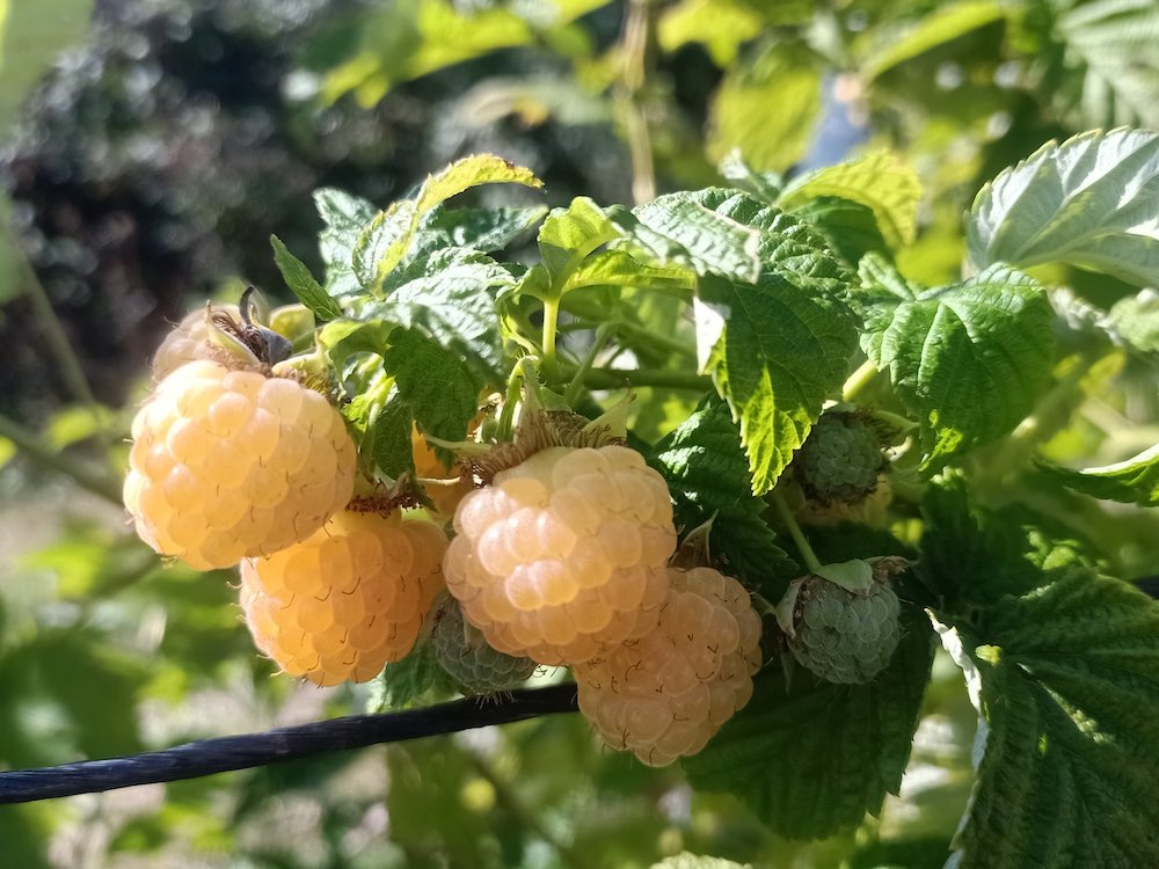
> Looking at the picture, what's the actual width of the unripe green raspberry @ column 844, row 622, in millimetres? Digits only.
11
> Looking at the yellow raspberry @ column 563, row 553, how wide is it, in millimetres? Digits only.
21
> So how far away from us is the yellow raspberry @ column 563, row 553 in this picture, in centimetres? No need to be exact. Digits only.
13
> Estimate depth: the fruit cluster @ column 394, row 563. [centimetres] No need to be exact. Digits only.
14
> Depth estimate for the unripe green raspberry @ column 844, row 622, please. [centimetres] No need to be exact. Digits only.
14
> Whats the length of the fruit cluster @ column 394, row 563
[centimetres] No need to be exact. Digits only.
6
